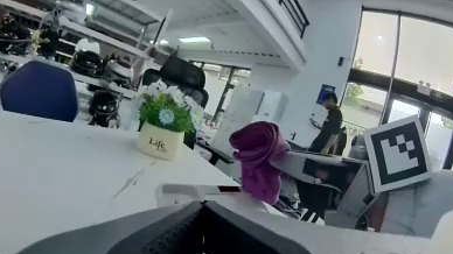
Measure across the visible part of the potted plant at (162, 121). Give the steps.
Actual size ≈ 14.2 cm
Edges: (138, 104), (184, 136)
Size in the image = √((184 − 138)² + (136 − 104)²) = 56 px
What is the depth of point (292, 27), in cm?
291.3
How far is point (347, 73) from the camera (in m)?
2.97
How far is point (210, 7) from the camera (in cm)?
304.8
